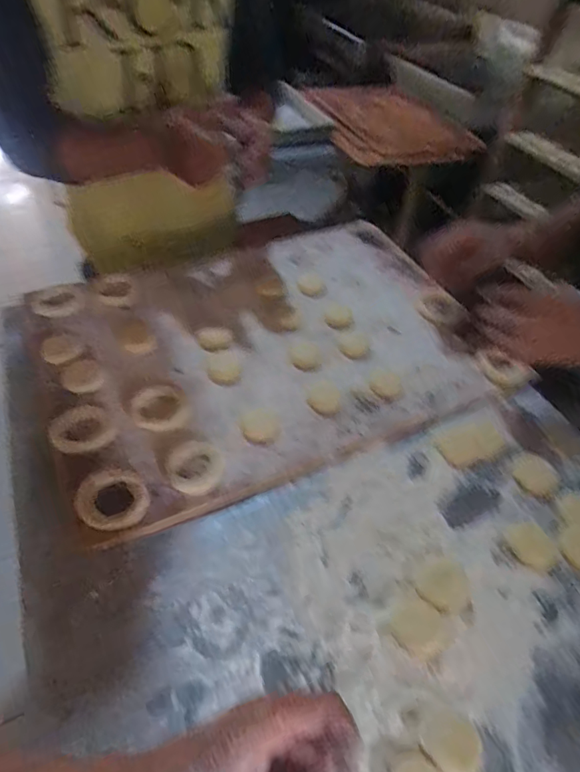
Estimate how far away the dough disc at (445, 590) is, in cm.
45.5
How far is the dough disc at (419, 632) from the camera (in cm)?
42.3
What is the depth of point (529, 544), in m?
0.492
